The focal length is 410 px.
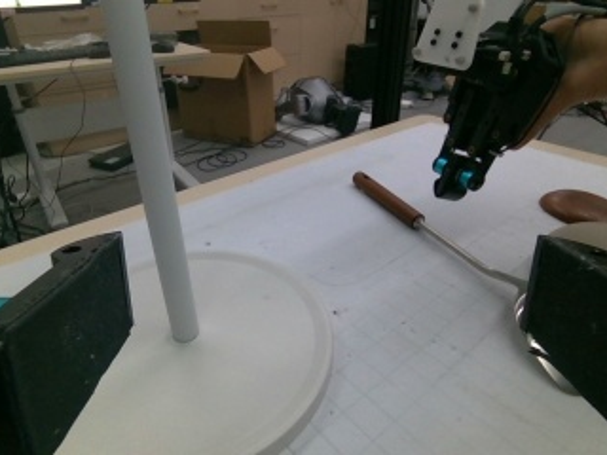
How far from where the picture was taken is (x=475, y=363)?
0.934 feet

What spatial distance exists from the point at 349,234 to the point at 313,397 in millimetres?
206

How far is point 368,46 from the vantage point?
3.182 m

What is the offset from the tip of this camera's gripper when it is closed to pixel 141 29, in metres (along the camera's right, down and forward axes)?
(-0.079, -0.098, 0.070)

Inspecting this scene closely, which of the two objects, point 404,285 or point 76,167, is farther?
point 76,167

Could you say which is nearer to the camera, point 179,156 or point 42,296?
point 42,296

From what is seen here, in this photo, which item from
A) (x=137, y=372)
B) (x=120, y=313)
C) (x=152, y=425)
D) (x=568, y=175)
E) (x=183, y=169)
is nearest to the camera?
(x=120, y=313)

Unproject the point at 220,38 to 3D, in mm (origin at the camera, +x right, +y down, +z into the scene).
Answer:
(-510, -1163, 2504)

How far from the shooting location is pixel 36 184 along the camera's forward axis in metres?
1.707

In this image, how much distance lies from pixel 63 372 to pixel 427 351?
0.886ft

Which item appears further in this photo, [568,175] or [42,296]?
[568,175]

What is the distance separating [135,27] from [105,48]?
159.3 centimetres

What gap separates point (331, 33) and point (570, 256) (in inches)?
141.01

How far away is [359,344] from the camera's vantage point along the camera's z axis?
0.298m

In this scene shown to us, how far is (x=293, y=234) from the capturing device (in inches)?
16.73

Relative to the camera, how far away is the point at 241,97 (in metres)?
2.298

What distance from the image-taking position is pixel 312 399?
24.6cm

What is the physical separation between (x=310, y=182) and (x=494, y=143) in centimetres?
25.1

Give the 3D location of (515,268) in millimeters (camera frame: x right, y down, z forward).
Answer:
(190, 37, 379)

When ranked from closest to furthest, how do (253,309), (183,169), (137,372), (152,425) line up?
(152,425), (137,372), (253,309), (183,169)

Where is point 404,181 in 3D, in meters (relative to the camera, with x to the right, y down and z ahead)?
(0.130, -0.060, 0.538)

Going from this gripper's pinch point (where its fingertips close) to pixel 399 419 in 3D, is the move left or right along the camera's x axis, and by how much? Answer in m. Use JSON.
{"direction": "right", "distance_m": 0.053}

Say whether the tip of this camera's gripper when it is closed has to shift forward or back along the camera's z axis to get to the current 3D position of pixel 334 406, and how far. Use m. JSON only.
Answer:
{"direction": "forward", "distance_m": 0.140}

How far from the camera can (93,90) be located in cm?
201.9

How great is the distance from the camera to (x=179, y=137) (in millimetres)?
2600

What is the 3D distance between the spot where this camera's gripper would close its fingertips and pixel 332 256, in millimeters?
280

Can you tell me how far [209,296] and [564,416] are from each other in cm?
24.8
